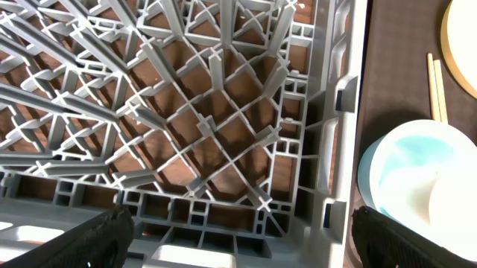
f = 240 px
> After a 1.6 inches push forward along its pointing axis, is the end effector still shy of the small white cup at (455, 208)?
yes
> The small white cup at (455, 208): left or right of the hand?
Should be right.
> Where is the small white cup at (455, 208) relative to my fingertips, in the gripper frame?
Shift 6.4 inches to the right, 2.3 inches down and 2.7 inches forward.
